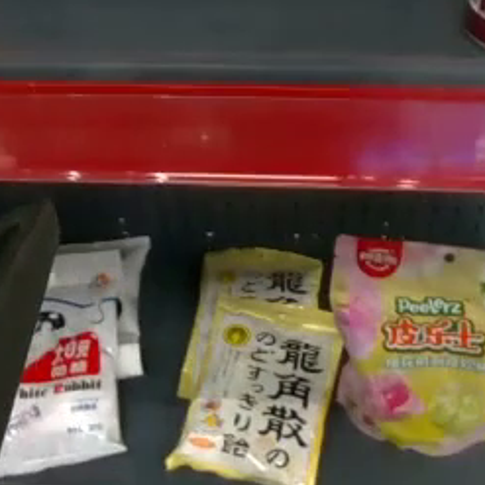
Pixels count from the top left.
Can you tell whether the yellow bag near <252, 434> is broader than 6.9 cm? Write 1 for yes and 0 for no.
1
